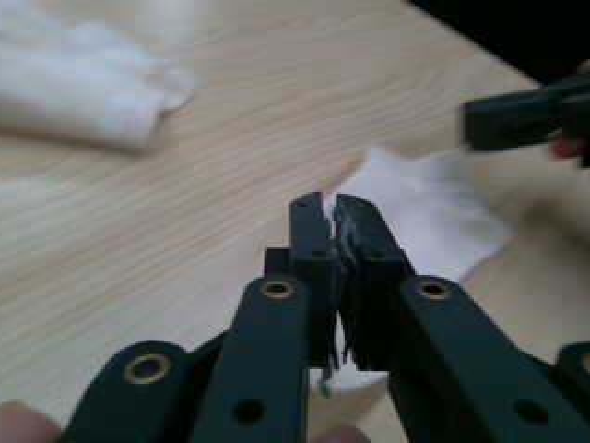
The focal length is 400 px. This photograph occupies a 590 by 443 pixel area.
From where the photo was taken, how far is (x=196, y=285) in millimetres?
157

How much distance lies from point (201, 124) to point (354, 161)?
0.095 m

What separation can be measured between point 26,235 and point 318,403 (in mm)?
124

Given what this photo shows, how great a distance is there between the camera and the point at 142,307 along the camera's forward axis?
0.473ft

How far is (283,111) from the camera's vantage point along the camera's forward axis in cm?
26.4

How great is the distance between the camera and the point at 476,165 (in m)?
0.299

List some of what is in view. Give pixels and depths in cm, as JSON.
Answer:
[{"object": "white sock", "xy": [434, 207], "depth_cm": 24.3}]

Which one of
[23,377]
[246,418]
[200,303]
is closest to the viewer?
[246,418]

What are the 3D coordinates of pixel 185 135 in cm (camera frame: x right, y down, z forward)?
(-6.0, -4.7, 21.6)

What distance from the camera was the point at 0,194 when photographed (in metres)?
0.156

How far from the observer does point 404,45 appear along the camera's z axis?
16.96 inches

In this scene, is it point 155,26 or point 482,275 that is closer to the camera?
point 482,275

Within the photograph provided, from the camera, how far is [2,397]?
11.2 centimetres

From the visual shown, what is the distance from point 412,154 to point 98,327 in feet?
0.735

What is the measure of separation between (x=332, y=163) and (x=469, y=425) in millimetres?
202

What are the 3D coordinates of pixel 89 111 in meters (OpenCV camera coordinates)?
(-0.091, -0.049, 0.175)

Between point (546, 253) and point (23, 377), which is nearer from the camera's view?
point (23, 377)

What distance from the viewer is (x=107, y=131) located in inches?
7.04
